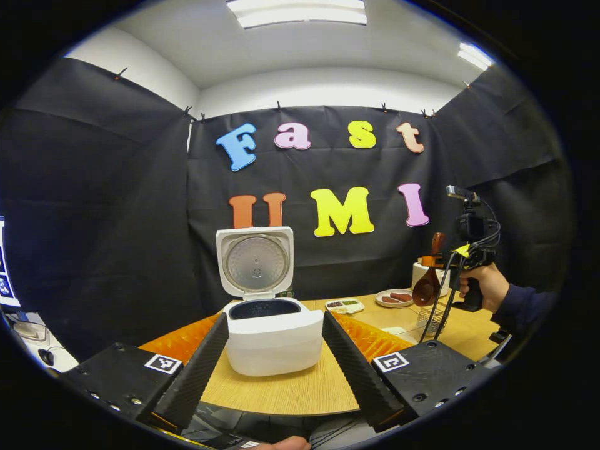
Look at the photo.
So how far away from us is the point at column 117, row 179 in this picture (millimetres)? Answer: I'd estimate 561 millimetres.
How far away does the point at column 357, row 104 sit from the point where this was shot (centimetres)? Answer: Approximately 120.5 centimetres.
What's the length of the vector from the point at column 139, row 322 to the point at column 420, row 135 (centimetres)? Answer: Around 202.1 centimetres.
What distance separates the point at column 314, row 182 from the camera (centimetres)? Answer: 107.4 centimetres or so.
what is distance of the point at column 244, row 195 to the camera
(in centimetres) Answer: I'd say 105.7 centimetres.
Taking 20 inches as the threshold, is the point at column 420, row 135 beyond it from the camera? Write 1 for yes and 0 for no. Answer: 1
